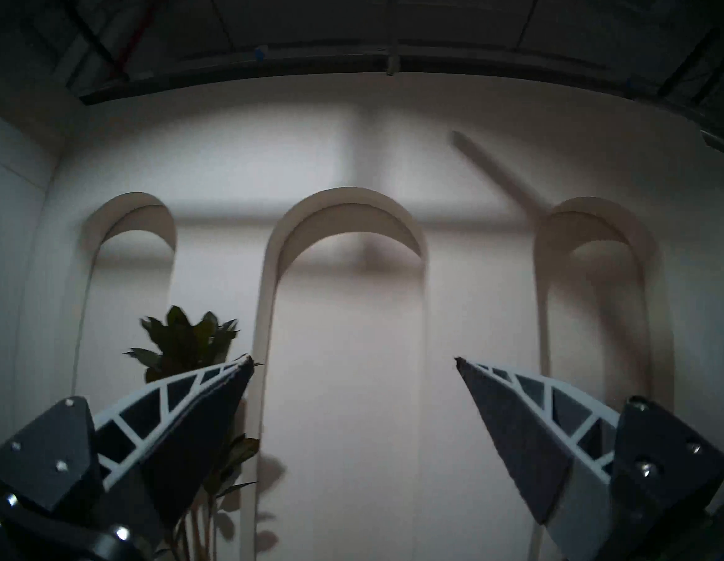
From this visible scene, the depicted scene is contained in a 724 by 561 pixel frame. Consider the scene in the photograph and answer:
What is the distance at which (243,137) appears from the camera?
1638 millimetres

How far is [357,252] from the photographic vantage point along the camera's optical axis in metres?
1.631

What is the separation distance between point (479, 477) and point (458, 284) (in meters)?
0.836

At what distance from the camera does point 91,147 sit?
5.684 feet

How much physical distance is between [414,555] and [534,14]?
469.9cm

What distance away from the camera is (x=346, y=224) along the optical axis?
1.674 m

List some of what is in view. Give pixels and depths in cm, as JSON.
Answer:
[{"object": "plant", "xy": [184, 343], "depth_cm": 106.8}]

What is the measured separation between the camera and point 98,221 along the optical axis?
5.450 ft

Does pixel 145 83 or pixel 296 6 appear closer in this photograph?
pixel 145 83

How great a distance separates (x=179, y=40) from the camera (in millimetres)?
2806

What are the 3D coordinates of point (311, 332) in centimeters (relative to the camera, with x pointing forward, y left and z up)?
(154.7, 26.1, -26.9)

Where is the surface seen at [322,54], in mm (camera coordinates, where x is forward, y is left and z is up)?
(1684, 240, 1372)

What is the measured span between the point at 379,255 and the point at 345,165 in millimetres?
504

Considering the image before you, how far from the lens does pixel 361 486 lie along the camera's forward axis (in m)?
1.360

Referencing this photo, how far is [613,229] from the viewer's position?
1578 mm

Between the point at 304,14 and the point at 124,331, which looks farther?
the point at 304,14

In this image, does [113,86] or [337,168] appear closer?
[337,168]

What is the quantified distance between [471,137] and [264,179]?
112.8 centimetres
